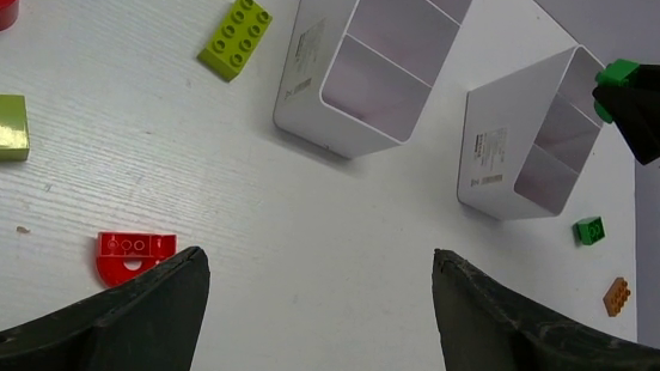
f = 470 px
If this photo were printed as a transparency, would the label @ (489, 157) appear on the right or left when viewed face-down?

left

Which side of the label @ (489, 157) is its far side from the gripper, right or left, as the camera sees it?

right

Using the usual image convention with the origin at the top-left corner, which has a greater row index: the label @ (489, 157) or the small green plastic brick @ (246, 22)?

the label

